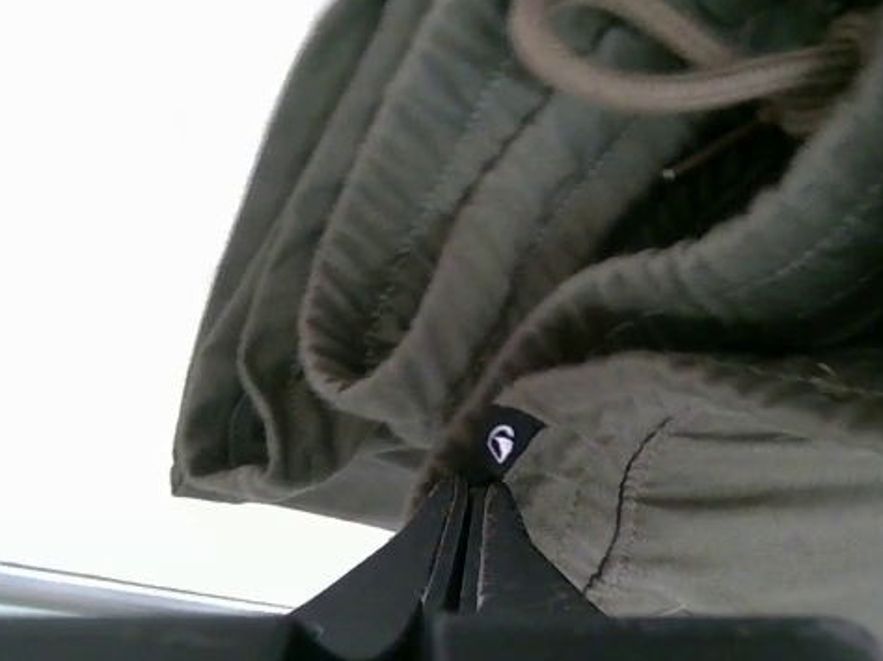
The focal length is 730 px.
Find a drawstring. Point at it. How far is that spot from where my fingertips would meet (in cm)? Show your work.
Where the fingertips would meet: at (473, 497), depth ≈ 14.9 cm
Drawstring: at (801, 82), depth ≈ 11.7 cm
Ahead = object depth - fingertip depth = 11.7 - 14.9 = -3.2 cm
Right of the fingertips ≈ 5.4 cm
Down from the fingertips ≈ -7.0 cm
Distance = sqrt(ahead^2 + right^2 + down^2) = sqrt((-3.2)^2 + 5.4^2 + (-7.0)^2) = 9.4 cm
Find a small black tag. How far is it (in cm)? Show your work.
Location: (507, 431)
Opposite edges: (468, 476), (522, 412)
Size in the image = sqrt((522 - 468)^2 + (476 - 412)^2) = 84 px
Actual size ≈ 1.6 cm
Depth = focal length * actual size / size in the image = 730 * 1.6 / 84 = 13.9 cm
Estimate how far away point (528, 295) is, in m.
0.144
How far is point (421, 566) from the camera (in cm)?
9.6
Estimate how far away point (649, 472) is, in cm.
16.1
